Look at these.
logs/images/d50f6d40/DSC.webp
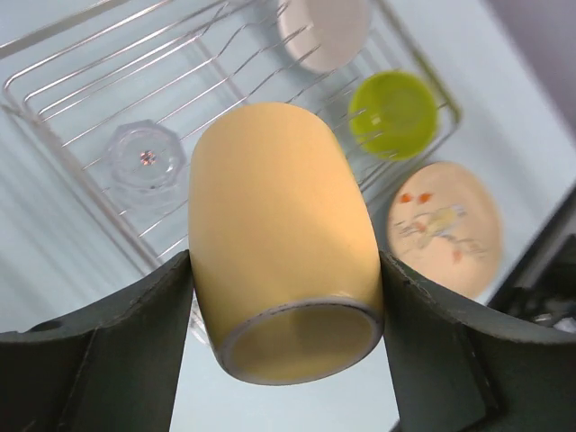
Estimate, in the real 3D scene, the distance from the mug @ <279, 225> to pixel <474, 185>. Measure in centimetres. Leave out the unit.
51.5

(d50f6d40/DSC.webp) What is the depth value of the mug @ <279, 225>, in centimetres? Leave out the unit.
11.0

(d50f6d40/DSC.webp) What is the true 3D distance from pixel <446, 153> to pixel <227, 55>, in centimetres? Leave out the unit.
36.9

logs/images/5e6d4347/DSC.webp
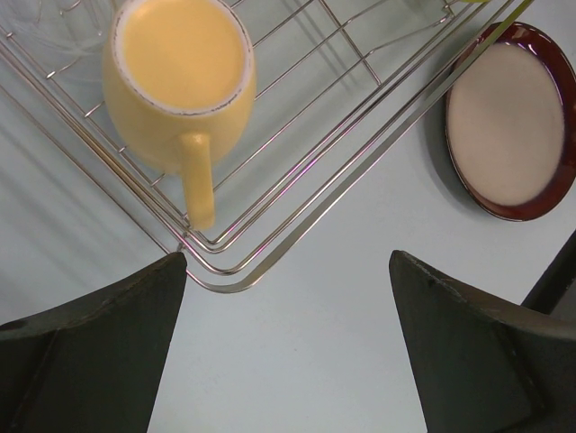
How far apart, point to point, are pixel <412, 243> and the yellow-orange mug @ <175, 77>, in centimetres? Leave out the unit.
26.9

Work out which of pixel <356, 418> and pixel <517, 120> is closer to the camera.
pixel <356, 418>

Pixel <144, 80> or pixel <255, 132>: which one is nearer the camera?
pixel <144, 80>

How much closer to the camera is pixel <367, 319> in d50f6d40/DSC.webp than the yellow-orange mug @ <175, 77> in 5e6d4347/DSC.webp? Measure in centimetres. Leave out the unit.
3.8

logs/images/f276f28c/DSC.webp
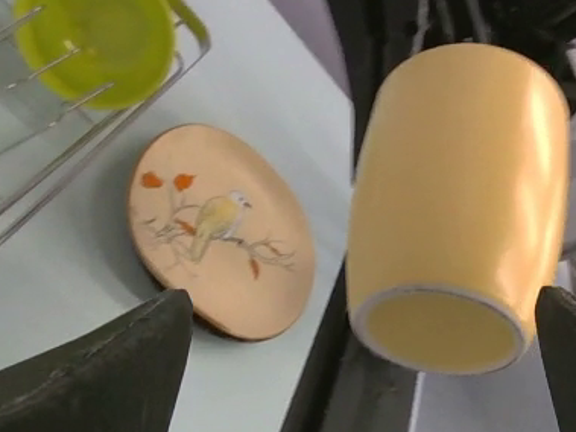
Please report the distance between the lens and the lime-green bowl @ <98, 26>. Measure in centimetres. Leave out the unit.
47.5

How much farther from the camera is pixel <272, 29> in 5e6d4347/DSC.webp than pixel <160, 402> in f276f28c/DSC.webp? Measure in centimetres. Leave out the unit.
15.9

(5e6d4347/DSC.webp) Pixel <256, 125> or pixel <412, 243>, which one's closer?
pixel <256, 125>

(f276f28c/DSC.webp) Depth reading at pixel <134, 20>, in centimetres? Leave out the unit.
46.4

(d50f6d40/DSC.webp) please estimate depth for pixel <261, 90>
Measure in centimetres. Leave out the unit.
46.1

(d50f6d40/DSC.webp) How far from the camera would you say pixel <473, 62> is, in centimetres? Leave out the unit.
61.6

